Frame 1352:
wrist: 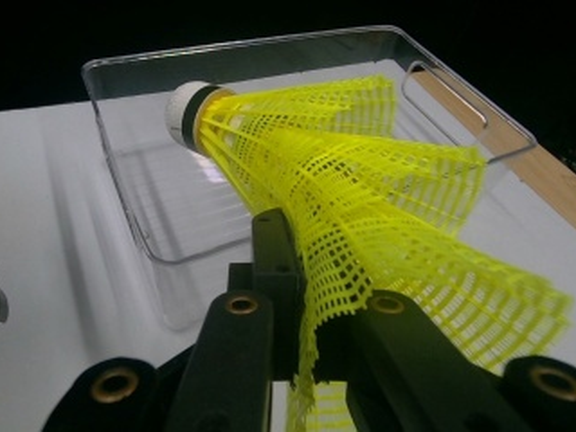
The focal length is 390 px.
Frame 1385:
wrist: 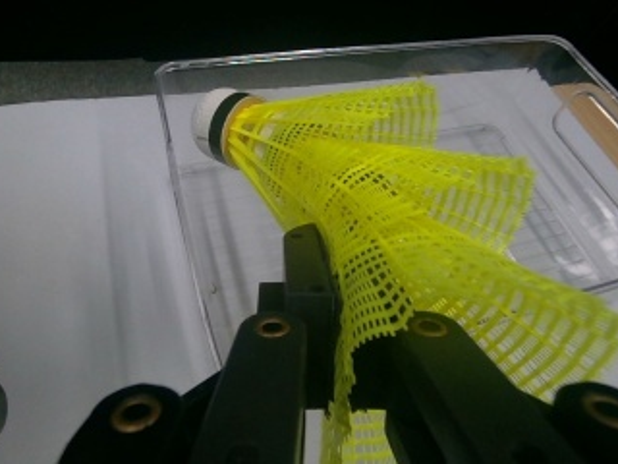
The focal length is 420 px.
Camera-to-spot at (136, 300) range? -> 21.3 cm
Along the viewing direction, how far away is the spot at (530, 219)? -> 29.6 cm
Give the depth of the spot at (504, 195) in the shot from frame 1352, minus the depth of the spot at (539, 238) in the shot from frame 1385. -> 6.5 cm
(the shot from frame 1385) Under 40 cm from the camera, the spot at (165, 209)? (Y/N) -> Y
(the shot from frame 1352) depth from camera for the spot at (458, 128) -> 39.6 cm
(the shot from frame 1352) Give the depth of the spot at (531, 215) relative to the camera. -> 34.3 cm
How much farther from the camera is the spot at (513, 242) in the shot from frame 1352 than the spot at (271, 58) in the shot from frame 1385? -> 11.0 cm
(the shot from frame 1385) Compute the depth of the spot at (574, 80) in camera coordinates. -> 27.5 cm
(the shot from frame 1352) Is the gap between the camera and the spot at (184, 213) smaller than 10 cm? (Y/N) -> N
